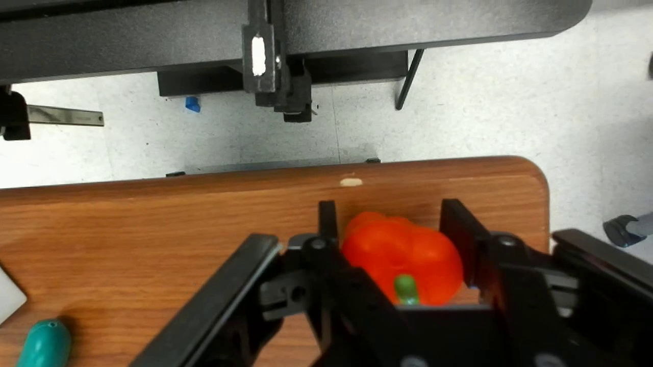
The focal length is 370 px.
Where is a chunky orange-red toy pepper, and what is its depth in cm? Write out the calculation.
Pixel: (406, 255)
Edge pixels: (345, 239), (461, 284)
Size in pixels = sqrt((461 - 345)^2 + (284 - 239)^2) = 124 px
Physical size: about 4.8 cm
Depth = focal length * physical size / size in pixels = 370 * 4.8 / 124 = 14.3 cm
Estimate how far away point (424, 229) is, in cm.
15.5
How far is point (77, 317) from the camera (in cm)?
21.5
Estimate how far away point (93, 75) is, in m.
0.254
